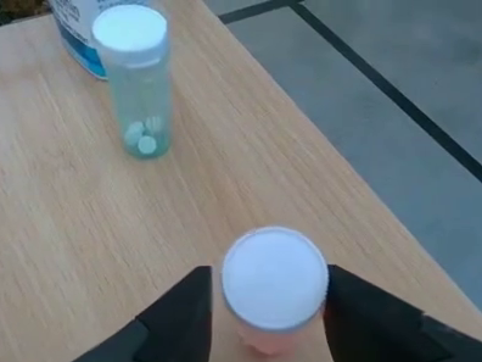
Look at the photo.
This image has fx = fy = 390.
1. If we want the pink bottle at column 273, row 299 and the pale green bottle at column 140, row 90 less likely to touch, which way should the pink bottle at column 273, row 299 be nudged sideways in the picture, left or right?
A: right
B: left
A: right
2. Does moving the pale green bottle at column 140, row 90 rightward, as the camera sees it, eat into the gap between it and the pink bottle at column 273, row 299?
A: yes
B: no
A: yes
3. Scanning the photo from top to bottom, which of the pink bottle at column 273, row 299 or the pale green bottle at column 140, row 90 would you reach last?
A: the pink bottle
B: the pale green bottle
A: the pink bottle
